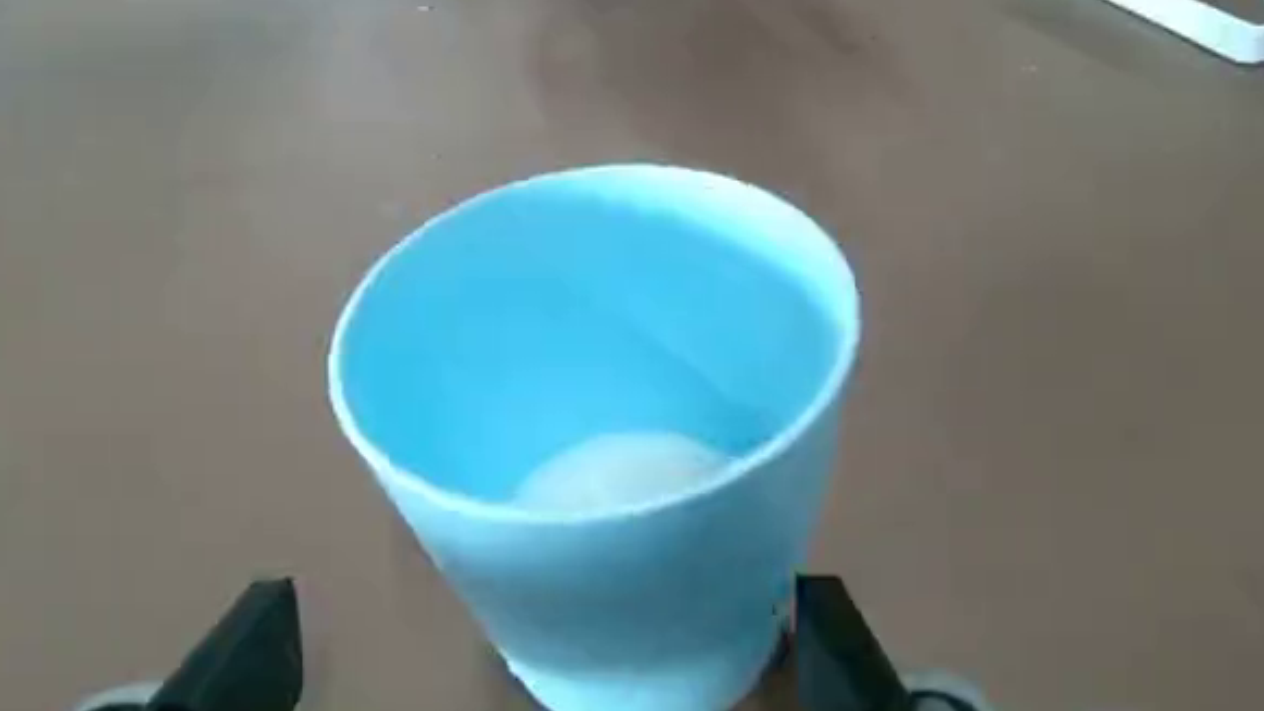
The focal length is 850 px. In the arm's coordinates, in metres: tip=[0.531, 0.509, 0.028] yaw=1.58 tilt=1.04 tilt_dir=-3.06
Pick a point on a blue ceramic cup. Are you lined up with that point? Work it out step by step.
Blue ceramic cup: at (649, 305)
Going straight down, the gripper lands at: (574, 652)
Error right in the image ~ 0.022 m
Error up in the image ~ 0.038 m
Image right, in the arm's axes = (cos(yaw), sin(yaw)) = (cos(1.58), sin(1.58)) = (-0.009, 1.000)
Image up, in the arm's axes = (-sin(yaw), cos(yaw)) = (-1.000, -0.009)
Move = error right * image right + error up * image up = 0.022 * (-0.009, 1.000) + 0.038 * (-1.000, -0.009) = (-0.038, 0.022) m
Goal = tip + move = (0.531, 0.509) + (-0.038, 0.022) = (0.493, 0.531) m
Length of the move = sqrt((-0.038)**2 + 0.022**2) = 0.044 m
Lined up (within 0.02 m)? 0.044 >= 0.02, so no
